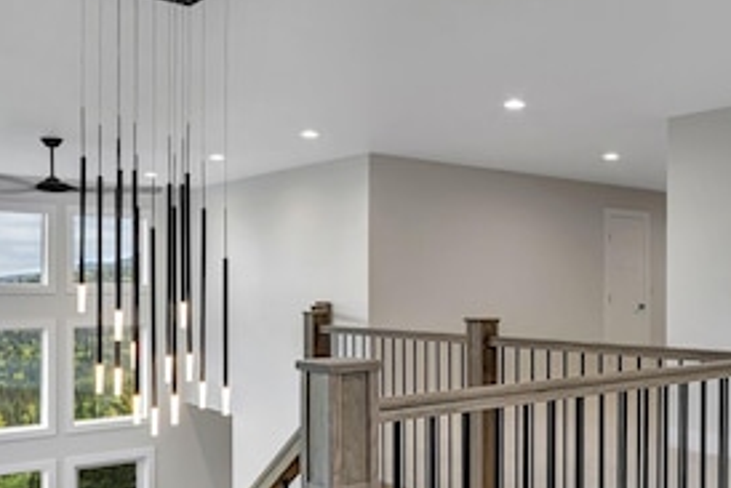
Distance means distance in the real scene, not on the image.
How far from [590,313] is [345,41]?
209 inches

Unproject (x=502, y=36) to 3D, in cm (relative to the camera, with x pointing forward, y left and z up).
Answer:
(396, -68, 99)

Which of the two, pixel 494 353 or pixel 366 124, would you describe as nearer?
pixel 494 353

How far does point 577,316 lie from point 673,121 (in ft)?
10.5

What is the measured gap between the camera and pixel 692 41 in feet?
12.9

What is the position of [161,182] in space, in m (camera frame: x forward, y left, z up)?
(9.05, 2.09, 0.61)

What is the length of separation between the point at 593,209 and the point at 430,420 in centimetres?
700

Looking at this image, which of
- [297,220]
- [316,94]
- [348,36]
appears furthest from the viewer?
[297,220]

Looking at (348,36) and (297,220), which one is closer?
(348,36)

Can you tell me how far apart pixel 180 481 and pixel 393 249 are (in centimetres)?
497

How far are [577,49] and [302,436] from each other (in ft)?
9.72

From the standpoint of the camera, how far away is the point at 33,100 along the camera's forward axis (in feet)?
18.1

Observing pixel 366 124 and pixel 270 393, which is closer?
pixel 366 124

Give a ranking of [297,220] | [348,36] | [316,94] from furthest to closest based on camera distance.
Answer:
1. [297,220]
2. [316,94]
3. [348,36]

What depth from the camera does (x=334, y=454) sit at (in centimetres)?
176

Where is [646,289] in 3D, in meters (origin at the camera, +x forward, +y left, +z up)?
(8.98, -3.23, -0.52)

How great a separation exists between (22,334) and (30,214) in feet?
4.40

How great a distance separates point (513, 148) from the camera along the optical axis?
6.76 m

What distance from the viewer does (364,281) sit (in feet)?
23.2

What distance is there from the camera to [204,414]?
10.5m

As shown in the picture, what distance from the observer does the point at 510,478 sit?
630cm

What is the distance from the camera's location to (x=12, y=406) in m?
9.43

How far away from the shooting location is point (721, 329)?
17.1ft
